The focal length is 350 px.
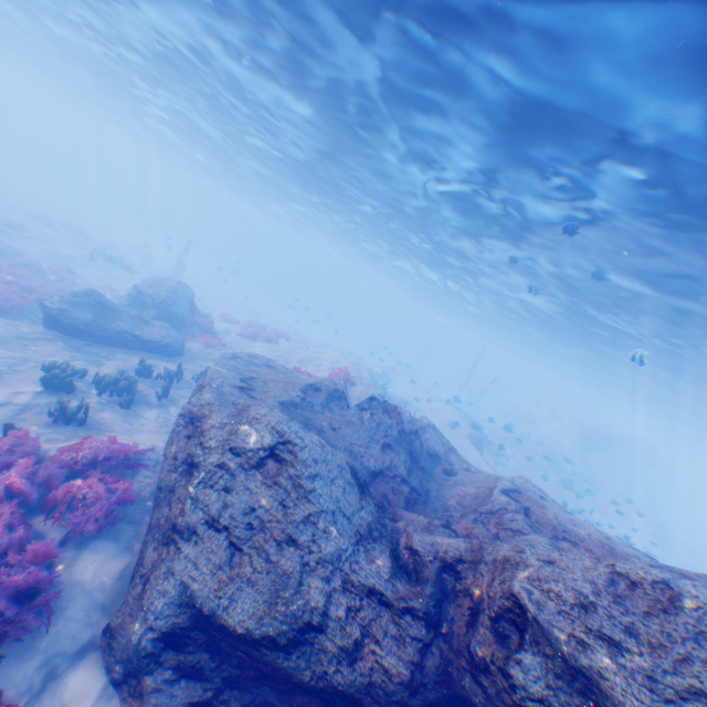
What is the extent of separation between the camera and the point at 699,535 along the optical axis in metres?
56.6

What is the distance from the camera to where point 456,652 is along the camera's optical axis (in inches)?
183

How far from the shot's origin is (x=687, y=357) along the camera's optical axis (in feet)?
63.9

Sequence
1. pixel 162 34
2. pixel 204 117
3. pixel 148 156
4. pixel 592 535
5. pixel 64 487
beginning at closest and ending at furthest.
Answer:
1. pixel 64 487
2. pixel 592 535
3. pixel 162 34
4. pixel 204 117
5. pixel 148 156

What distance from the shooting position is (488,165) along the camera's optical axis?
12.4 meters

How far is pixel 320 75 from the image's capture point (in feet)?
41.4

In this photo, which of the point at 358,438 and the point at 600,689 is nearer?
the point at 600,689

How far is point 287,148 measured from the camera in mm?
21531

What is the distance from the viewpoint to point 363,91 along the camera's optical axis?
12.1 metres

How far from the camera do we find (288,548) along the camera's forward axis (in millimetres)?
5418

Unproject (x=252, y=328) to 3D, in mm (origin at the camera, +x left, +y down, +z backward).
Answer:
(6697, -1647, -23422)

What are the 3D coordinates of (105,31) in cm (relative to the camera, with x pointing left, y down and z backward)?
(1346, -1748, -1919)

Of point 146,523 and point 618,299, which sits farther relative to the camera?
point 618,299

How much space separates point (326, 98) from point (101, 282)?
20.7 m

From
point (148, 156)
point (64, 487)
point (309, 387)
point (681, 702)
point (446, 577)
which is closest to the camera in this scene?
point (681, 702)

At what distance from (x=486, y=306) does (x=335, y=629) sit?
33004 millimetres

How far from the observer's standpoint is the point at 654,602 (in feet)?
12.8

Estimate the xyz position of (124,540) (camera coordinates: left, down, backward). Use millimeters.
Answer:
(4192, 3424, -6465)

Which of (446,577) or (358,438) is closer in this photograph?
(446,577)

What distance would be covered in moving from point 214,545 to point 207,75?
2146 centimetres

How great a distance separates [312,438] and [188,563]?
2.67m

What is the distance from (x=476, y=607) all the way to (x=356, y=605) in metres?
1.63

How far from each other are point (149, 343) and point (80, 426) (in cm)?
620
